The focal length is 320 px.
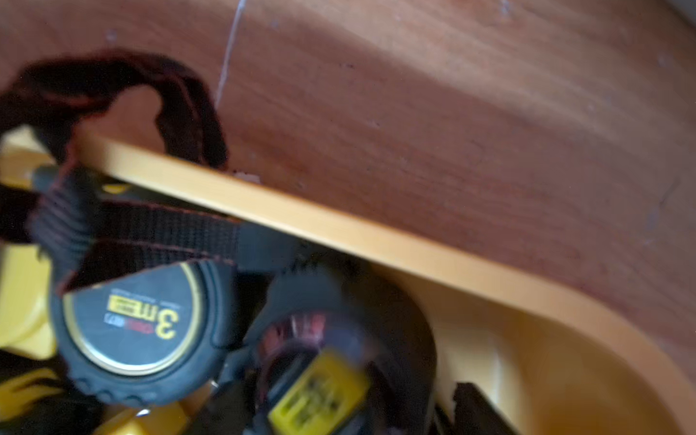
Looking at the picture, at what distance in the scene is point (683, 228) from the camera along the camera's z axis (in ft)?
0.386

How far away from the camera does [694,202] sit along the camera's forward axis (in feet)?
0.383

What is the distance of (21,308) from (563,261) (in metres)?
0.188

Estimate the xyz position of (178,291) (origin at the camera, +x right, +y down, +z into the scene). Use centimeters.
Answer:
(-5.2, 2.1, 10.1)

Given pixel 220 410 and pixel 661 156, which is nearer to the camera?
pixel 220 410

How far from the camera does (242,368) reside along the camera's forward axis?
101 mm

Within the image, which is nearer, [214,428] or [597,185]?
[214,428]

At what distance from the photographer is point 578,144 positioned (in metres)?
0.118

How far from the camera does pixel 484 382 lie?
119 mm

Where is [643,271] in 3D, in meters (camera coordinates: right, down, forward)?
(0.111, 0.019, 0.120)

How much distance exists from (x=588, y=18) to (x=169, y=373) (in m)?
0.183

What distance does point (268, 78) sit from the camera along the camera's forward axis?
4.91 inches

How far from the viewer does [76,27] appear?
0.129 m

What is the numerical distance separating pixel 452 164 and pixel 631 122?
0.066m

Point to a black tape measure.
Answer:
(333, 387)

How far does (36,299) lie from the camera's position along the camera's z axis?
106 millimetres

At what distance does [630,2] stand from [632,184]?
0.199ft
